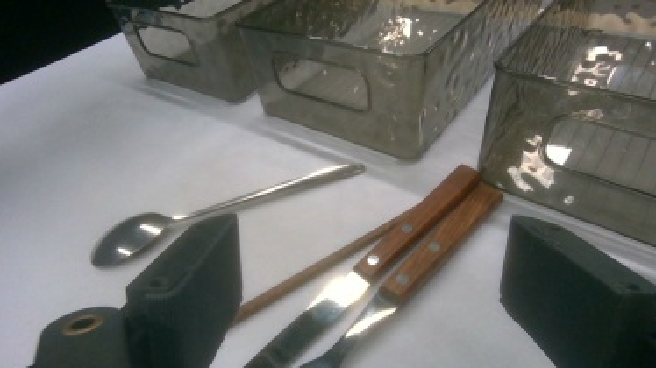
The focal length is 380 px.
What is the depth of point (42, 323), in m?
0.208
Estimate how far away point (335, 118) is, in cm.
27.6
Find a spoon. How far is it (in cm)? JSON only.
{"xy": [135, 232], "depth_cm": 24.5}
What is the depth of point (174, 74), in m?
0.373
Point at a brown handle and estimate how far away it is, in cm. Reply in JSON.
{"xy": [435, 249], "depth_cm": 19.7}
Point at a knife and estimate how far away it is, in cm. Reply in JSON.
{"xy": [286, 346], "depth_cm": 18.1}
